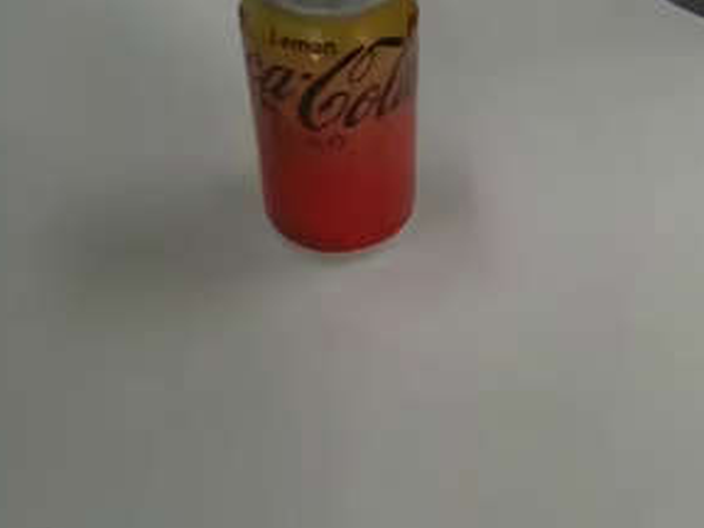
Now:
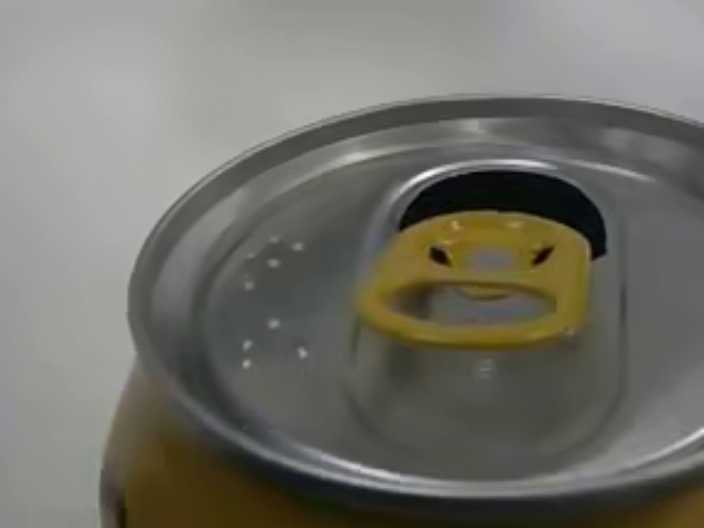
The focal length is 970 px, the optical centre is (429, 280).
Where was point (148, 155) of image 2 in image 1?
out of view
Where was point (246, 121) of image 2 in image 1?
out of view
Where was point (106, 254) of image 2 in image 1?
out of view
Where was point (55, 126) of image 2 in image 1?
out of view
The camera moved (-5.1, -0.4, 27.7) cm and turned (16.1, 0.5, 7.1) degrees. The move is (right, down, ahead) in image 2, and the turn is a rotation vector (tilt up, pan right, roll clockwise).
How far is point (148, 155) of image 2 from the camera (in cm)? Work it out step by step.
Match in image 1: out of view, so can't triangulate
Estimated depth ≈ 37.9 cm
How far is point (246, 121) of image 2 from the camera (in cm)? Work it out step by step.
Match in image 1: out of view, so can't triangulate
Estimated depth ≈ 40.5 cm
